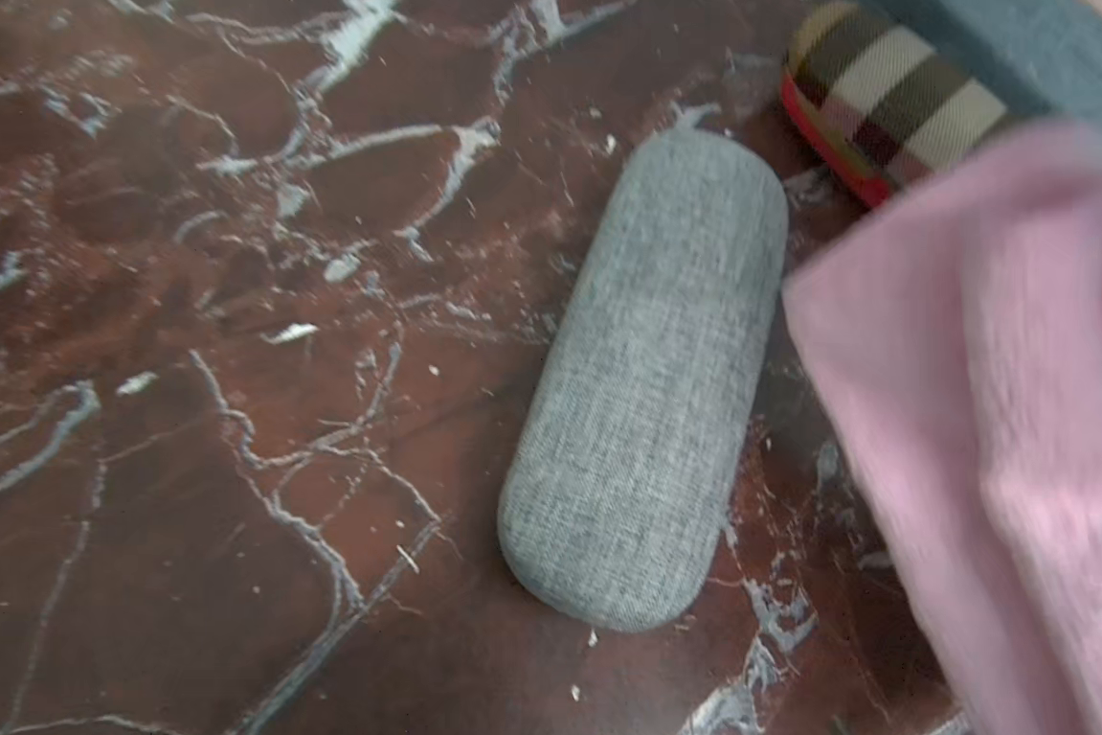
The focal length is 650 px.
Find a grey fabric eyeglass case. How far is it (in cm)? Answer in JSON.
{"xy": [634, 435], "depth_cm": 18.0}
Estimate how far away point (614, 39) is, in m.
0.278
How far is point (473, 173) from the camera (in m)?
0.245
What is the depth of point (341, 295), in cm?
22.1
